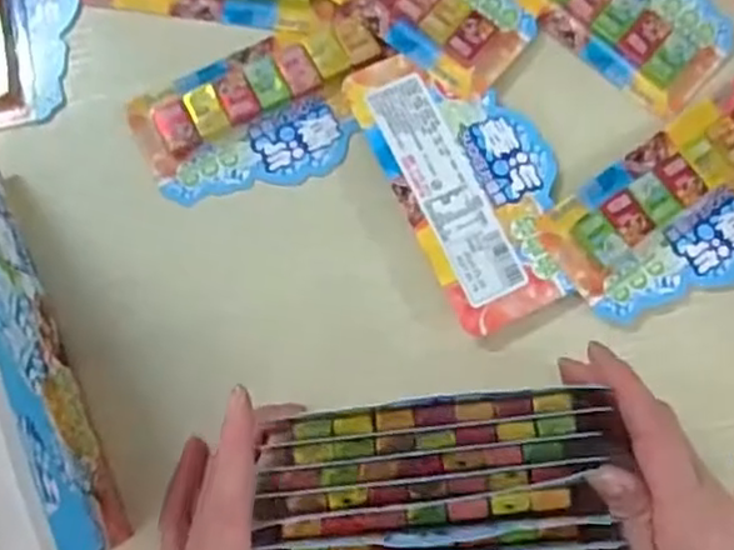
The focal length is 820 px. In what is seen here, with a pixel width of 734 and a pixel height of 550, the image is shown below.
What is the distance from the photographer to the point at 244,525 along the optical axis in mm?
312

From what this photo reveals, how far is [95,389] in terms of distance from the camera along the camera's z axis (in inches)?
15.74

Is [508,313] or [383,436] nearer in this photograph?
[383,436]

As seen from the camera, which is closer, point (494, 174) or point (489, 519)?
point (489, 519)

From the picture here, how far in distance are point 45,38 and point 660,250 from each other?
0.333 m

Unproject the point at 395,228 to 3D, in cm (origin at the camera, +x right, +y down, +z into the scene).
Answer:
(1.4, -2.3, 40.0)

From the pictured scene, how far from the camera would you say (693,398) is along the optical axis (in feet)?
1.272

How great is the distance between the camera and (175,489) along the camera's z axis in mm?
368

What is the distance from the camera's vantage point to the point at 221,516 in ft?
1.007

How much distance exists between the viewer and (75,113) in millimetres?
427

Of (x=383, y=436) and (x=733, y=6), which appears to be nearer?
(x=383, y=436)

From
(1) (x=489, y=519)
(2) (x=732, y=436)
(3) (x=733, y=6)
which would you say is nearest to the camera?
(1) (x=489, y=519)

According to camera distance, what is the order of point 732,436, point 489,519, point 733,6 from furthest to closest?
1. point 733,6
2. point 732,436
3. point 489,519

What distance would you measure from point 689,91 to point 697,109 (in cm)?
1.2

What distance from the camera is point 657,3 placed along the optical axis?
1.380 feet

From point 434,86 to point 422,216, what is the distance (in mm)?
69

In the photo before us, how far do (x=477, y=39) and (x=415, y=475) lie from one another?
21.7 cm

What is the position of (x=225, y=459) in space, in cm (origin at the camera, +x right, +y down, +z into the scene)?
(-5.3, 6.9, 31.0)

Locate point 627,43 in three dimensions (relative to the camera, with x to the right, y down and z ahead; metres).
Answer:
(0.132, -0.118, 0.412)

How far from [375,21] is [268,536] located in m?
0.256

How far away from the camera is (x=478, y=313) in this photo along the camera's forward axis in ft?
1.270

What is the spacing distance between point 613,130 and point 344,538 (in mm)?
238

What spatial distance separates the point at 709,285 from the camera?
39.3 cm
